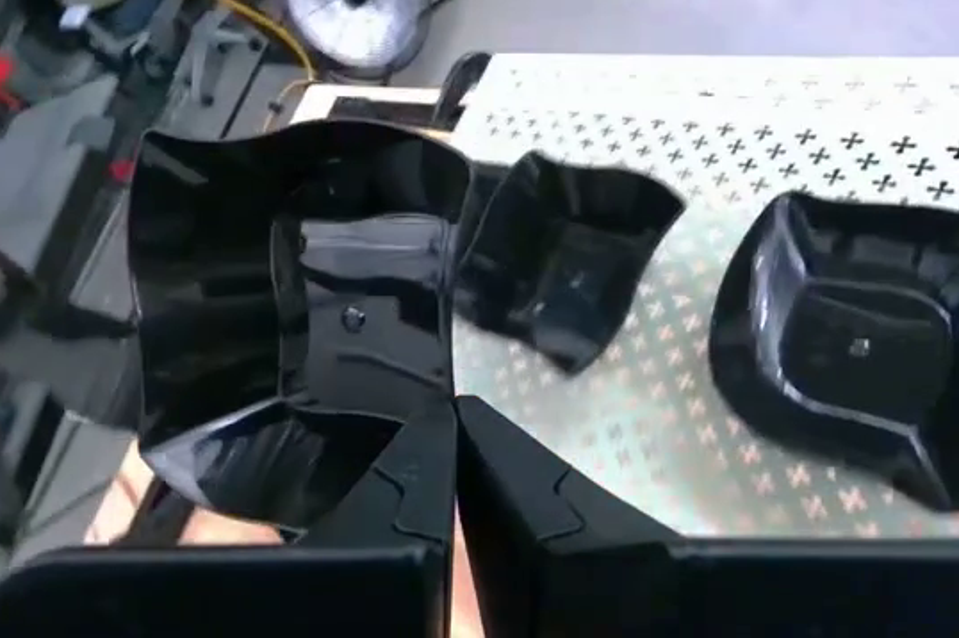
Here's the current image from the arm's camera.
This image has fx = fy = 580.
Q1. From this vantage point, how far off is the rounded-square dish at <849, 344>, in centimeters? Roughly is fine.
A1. 20

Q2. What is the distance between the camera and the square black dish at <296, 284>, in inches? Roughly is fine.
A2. 5

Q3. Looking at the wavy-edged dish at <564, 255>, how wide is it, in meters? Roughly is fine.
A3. 0.08

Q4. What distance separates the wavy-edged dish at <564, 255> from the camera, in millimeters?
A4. 276

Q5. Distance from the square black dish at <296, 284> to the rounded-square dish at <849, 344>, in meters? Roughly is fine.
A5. 0.19

